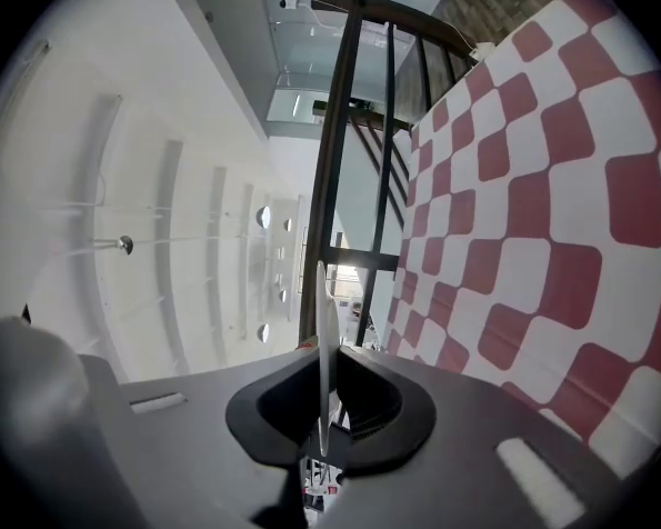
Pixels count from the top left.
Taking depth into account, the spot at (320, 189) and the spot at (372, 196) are 65 inches apart.
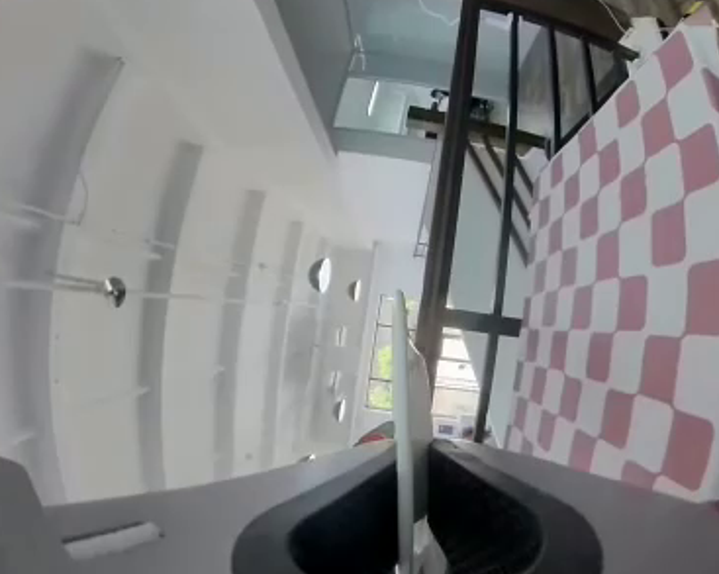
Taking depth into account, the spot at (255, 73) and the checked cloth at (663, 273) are 105 inches apart.
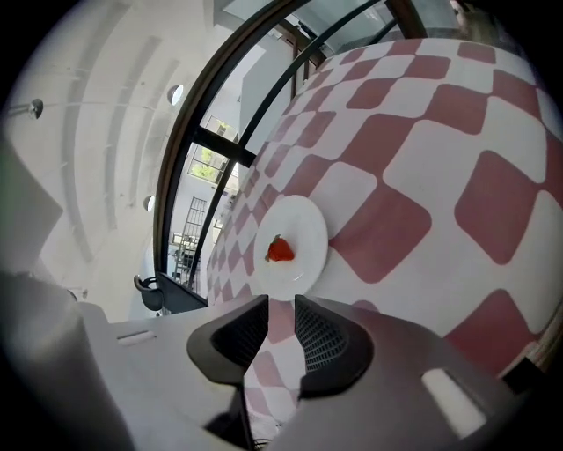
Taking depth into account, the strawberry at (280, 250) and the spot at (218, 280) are 14 inches apart.
